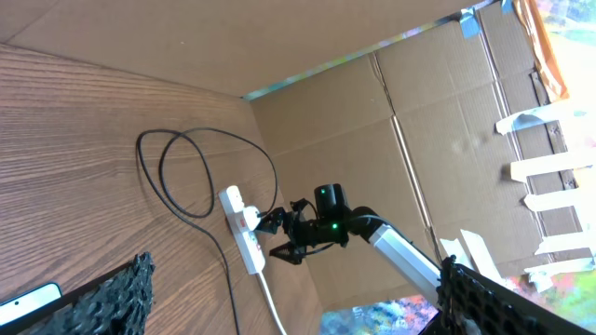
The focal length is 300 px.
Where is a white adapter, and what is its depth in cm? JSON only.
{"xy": [243, 220], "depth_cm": 66.0}
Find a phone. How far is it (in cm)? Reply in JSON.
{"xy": [21, 305], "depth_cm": 28.1}
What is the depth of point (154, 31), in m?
0.44
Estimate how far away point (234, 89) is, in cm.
86.9
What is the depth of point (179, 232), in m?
0.52
